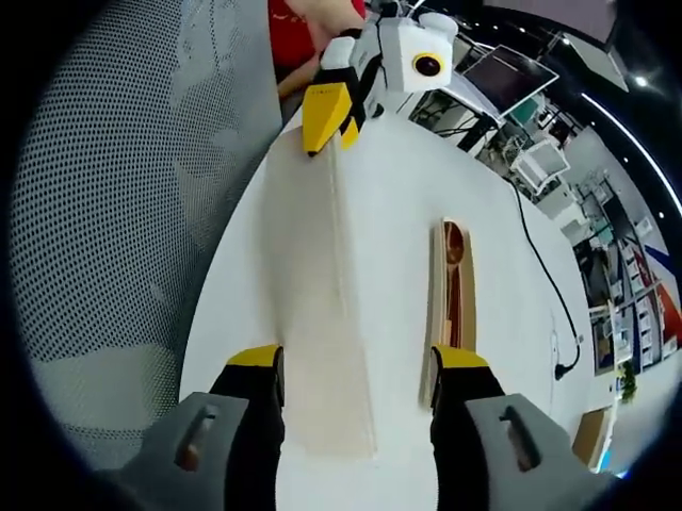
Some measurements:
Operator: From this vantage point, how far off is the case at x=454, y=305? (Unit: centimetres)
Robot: around 23.2 centimetres
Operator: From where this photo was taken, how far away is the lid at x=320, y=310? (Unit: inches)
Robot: around 4.7 inches
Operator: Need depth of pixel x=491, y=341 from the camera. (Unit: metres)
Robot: around 0.240 metres
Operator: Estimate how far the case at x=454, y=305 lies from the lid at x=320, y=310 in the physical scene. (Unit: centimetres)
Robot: around 17.8 centimetres
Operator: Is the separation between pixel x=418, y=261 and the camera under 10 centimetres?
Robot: no
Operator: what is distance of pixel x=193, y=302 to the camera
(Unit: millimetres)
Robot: around 172 millimetres
